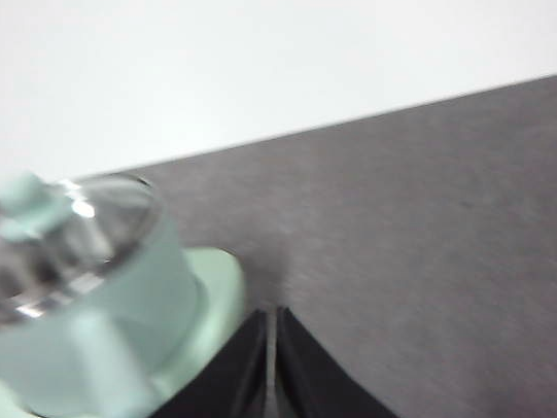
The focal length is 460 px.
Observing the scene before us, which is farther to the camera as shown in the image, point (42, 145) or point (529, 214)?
point (42, 145)

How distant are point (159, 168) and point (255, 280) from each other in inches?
16.27

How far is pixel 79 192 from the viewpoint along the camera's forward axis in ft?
1.141

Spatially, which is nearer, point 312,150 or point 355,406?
point 355,406

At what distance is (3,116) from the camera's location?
2.678ft

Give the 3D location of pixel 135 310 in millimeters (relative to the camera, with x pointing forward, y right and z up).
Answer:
(282, -88, -62)

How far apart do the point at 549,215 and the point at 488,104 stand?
0.902ft

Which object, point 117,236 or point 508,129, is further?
point 508,129

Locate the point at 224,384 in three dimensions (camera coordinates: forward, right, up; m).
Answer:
(0.083, -0.010, -0.031)

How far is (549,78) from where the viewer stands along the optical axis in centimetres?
65.9

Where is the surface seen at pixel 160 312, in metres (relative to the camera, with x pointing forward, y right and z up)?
(0.298, -0.077, -0.067)

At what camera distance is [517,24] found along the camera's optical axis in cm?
62.6

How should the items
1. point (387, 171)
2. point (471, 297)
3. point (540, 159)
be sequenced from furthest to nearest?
point (387, 171)
point (540, 159)
point (471, 297)

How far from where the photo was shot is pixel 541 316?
0.329m

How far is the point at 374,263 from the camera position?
0.427 metres

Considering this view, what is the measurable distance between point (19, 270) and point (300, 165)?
1.329 ft

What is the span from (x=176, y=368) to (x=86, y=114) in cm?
61.1

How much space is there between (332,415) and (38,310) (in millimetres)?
230

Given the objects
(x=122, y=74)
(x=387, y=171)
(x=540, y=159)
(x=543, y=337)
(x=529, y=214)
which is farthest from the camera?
(x=122, y=74)

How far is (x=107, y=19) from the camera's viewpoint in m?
0.703

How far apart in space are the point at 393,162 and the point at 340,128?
16.2 cm

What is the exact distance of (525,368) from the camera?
30.0 cm

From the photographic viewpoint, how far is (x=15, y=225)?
0.288 m
